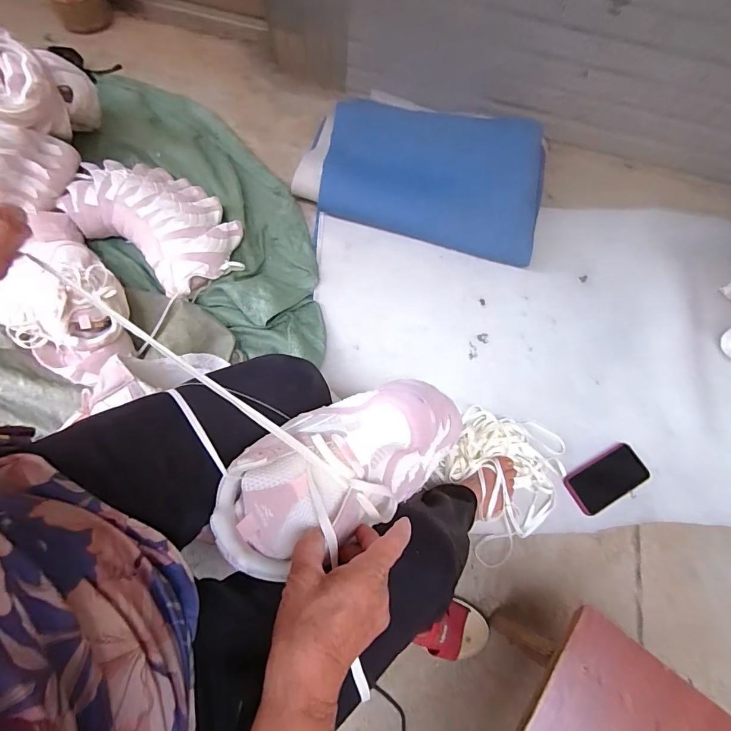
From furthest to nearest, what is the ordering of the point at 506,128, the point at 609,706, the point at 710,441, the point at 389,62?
the point at 389,62, the point at 506,128, the point at 710,441, the point at 609,706

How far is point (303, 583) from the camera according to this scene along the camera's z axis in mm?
277

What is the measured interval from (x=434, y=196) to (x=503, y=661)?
3.171 ft

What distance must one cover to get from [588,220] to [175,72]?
121.0 cm

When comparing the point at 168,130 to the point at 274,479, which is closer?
the point at 274,479

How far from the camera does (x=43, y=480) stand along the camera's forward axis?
0.33 m

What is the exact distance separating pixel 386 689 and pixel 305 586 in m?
0.53

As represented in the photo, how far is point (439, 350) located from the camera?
0.89 meters

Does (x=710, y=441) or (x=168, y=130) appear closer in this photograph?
(x=710, y=441)

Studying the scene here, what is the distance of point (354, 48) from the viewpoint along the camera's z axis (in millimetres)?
1103

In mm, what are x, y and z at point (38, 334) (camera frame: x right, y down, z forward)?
(-608, -58, 763)

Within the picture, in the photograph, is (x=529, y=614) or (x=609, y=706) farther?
(x=529, y=614)

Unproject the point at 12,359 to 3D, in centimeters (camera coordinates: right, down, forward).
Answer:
(-67.1, -1.1, 77.7)

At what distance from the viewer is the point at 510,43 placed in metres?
0.98

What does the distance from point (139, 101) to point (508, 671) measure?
154.9 centimetres

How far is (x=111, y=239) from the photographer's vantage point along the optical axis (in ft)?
3.03

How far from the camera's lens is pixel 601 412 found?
867 millimetres

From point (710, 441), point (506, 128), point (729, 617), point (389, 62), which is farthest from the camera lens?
point (389, 62)

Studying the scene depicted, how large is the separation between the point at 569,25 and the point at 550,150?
0.924 ft

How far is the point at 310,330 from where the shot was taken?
2.889 feet

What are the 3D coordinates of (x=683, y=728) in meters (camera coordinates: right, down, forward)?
(0.350, 0.399, 0.450)

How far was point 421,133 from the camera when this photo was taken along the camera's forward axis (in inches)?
40.18

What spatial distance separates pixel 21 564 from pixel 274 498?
0.539ft
